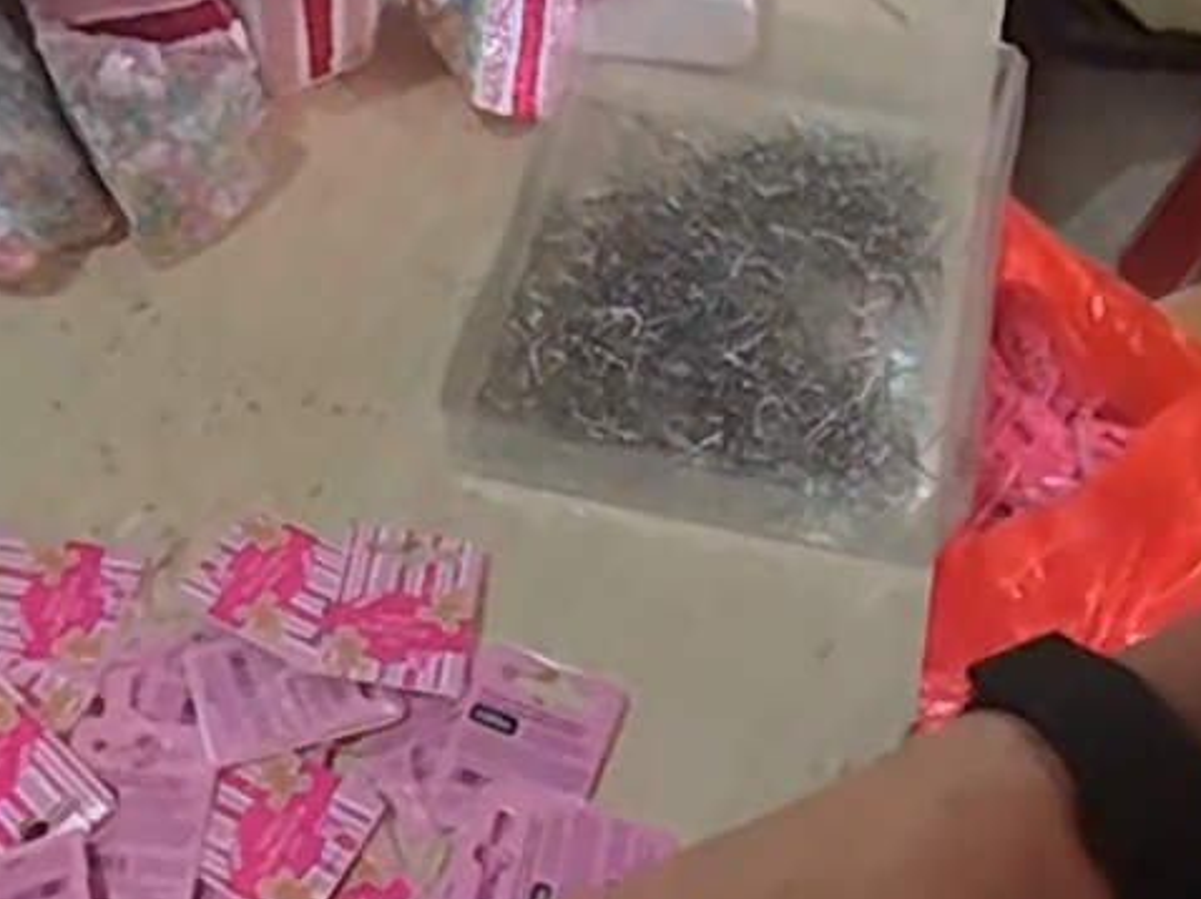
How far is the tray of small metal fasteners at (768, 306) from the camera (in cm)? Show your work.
Opposite edges: (452, 352), (986, 349)
Real size ≈ 19.9 cm
Apparent size = √((986 - 452)² + (352 - 349)²) = 534 px
Focal length ≈ 1440 px
Distance = focal length × real size / apparent size = 1440 × 19.9 / 534 = 53.7 cm
